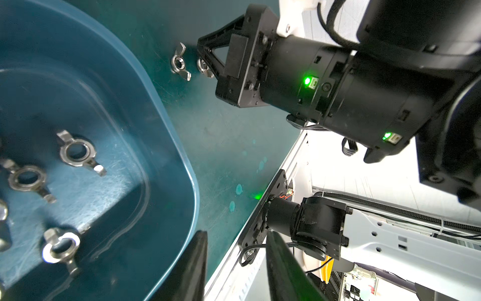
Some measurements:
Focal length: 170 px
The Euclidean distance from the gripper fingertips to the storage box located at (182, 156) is 0.07m.
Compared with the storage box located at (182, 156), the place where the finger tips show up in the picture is lower.
